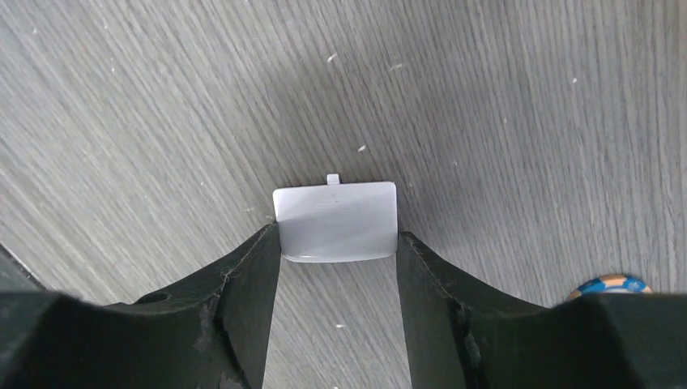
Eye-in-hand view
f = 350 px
the small pale battery cover est. width: 5.0 cm
depth of the small pale battery cover: 14.6 cm
